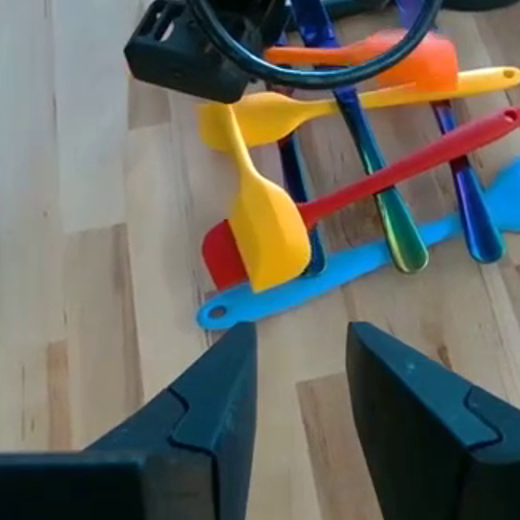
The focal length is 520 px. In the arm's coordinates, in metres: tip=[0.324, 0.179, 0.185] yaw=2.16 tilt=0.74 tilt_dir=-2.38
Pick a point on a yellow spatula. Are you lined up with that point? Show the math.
Yellow spatula: pixel (272, 114)
Going straight down, the gripper lands at: (329, 406)
Gap right in the image ≈ -0.028 m
Gap up in the image ≈ 0.175 m
Image right, in the arm's axes = (cos(yaw), sin(yaw)) = (cos(2.16), sin(2.16)) = (-0.556, 0.831)
Image up, in the arm's axes = (-sin(yaw), cos(yaw)) = (-0.831, -0.556)
Move = gap right × image right + gap up × image up = -0.028 × (-0.556, 0.831) + 0.175 × (-0.831, -0.556) = (-0.130, -0.121) m
Goal = tip + move = (0.324, 0.179) + (-0.130, -0.121) = (0.194, 0.058) m
Distance to move = √((-0.130)² + (-0.121)²) = 0.178 m
Lined up (within 0.02 m)? 0.178 ≥ 0.02, so no
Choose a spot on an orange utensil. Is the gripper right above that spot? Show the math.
Orange utensil: pixel (429, 68)
Going straight down, the gripper lands at: (329, 406)
Gap right in the image ≈ 0.072 m
Gap up in the image ≈ 0.201 m
Image right, in the arm's axes = (cos(yaw), sin(yaw)) = (cos(2.16), sin(2.16)) = (-0.556, 0.831)
Image up, in the arm's axes = (-sin(yaw), cos(yaw)) = (-0.831, -0.556)
Move = gap right × image right + gap up × image up = 0.072 × (-0.556, 0.831) + 0.201 × (-0.831, -0.556) = (-0.207, -0.052) m
Goal = tip + move = (0.324, 0.179) + (-0.207, -0.052) = (0.117, 0.127) m
Distance to move = √((-0.207)² + (-0.052)²) = 0.213 m
Lined up (within 0.02 m)? 0.213 ≥ 0.02, so no
